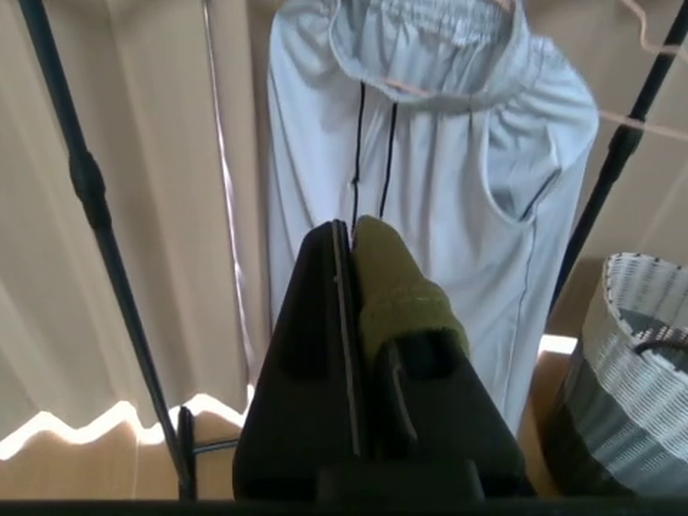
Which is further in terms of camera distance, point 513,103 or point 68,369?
point 68,369

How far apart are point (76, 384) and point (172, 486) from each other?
317mm

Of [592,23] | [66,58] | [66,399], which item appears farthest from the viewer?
[66,399]

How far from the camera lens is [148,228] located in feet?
2.69

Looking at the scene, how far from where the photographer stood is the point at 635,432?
877 millimetres

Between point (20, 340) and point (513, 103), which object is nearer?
point (513, 103)

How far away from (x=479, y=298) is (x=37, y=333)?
80.3cm

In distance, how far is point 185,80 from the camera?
24.78 inches

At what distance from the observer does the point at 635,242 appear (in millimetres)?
1136

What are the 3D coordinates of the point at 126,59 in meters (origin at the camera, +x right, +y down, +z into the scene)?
(-0.304, -0.278, 0.631)

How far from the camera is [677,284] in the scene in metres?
1.03

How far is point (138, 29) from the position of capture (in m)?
0.59

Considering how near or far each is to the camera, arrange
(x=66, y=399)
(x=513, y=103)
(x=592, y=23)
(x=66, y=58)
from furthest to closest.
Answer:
(x=66, y=399), (x=592, y=23), (x=66, y=58), (x=513, y=103)

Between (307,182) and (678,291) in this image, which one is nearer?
(307,182)

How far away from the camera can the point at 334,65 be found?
574mm

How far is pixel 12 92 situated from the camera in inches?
23.81

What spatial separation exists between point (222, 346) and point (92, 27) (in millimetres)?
662

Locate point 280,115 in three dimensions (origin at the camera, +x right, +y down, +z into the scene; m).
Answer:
(-0.091, -0.202, 0.654)

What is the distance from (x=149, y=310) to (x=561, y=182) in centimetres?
78.2

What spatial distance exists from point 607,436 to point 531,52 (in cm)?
81.5

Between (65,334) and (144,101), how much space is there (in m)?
0.52

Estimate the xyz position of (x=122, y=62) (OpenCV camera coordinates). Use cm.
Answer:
(-31.2, -27.6, 63.5)

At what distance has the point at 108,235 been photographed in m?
0.56
